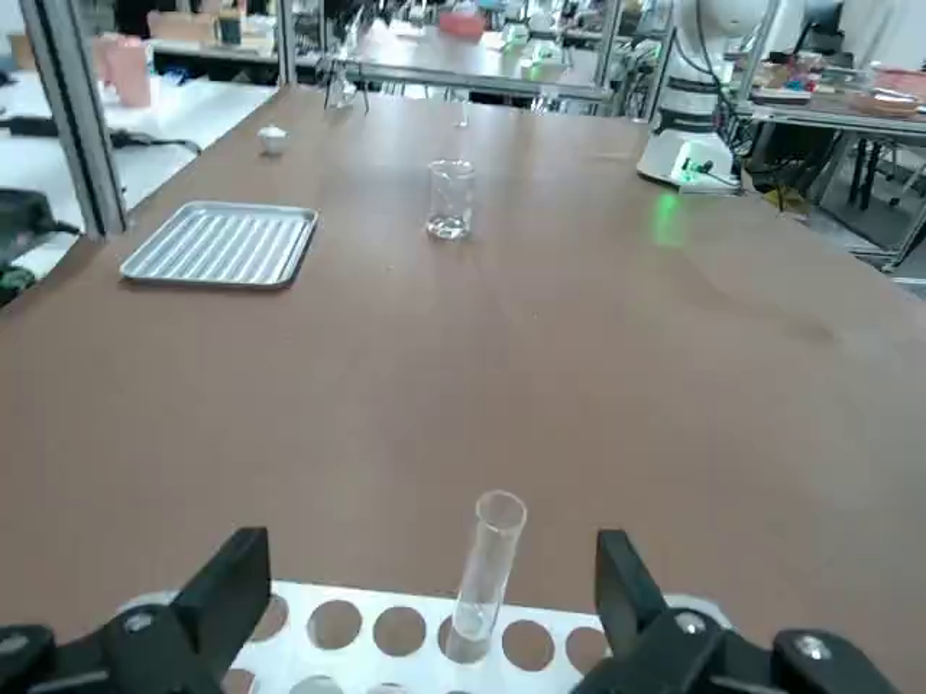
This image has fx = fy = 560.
How wide does the test tube at (486, 573) measure, in centimeters? Reply in plain English.
=> In reality, the test tube at (486, 573) is 1.7 cm wide.
Say the depth of the test tube at (486, 573). (in centimeters) Reply in plain English.
=> Measured from the camera, the test tube at (486, 573) is 20.9 cm away.
